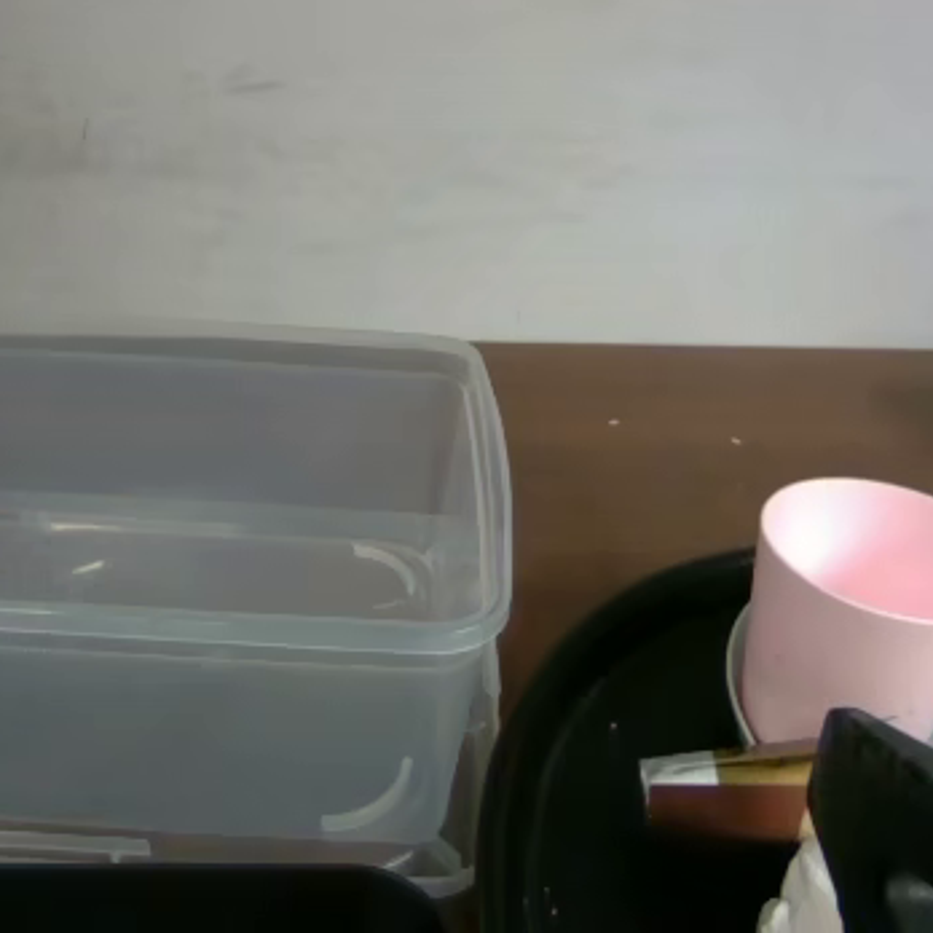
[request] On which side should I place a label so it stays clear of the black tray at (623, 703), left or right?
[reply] left
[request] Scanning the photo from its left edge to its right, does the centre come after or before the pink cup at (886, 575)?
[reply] before
